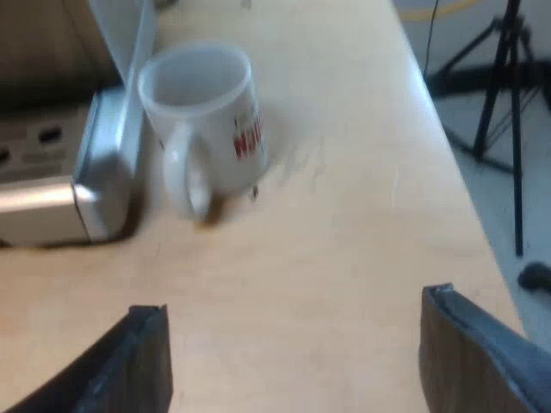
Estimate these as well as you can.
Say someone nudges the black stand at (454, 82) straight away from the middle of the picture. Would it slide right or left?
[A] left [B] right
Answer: B
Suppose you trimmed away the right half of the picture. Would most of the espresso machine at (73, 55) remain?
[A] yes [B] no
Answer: A
